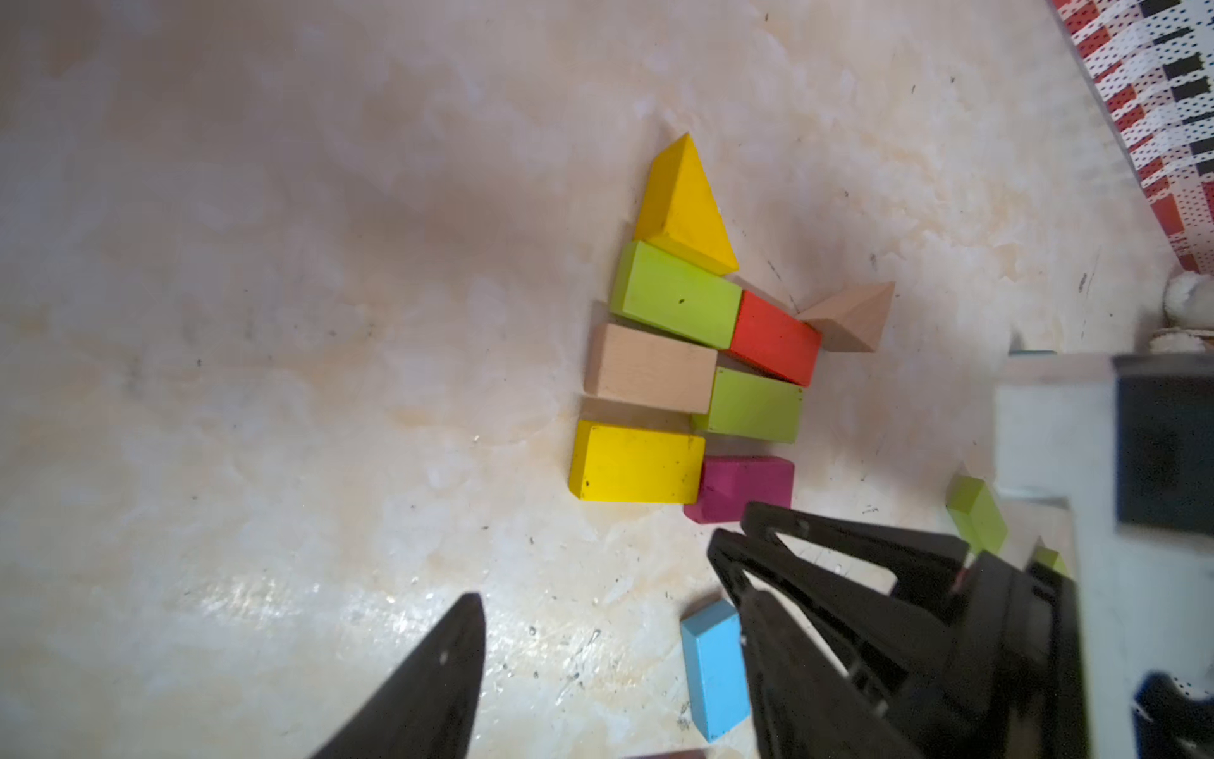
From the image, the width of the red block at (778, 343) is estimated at 0.03 m.
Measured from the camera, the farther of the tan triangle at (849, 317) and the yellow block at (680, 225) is the tan triangle.
